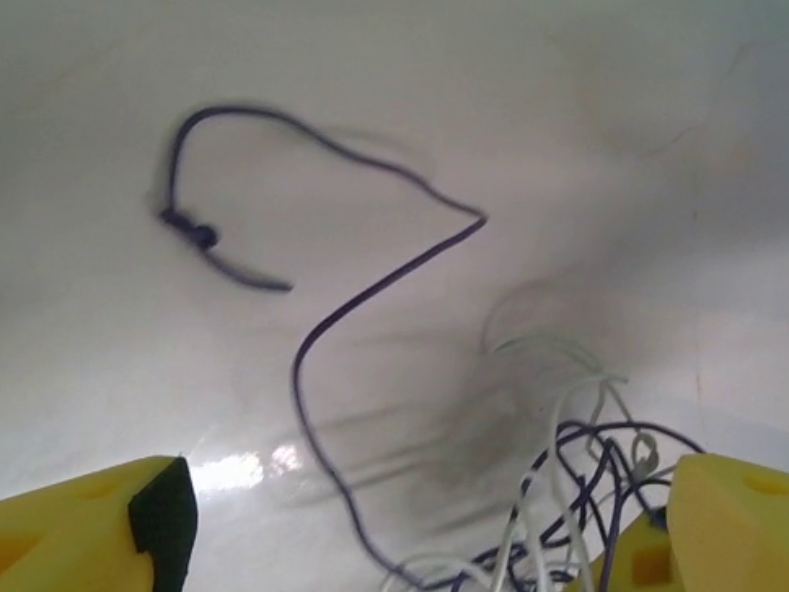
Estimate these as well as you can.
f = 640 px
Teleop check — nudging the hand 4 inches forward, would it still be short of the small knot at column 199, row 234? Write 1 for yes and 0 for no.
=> 0
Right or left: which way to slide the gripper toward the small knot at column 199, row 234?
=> left
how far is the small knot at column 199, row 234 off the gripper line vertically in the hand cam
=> 0.6 inches up
